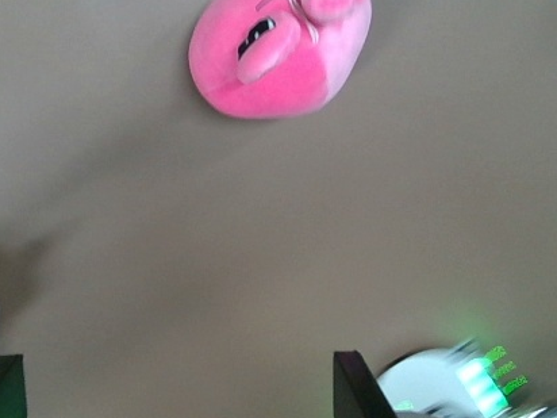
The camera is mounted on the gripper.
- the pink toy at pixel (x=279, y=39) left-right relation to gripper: Right.
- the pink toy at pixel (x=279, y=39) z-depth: 40.8 cm.
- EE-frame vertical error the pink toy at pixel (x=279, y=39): 13.2 cm up.
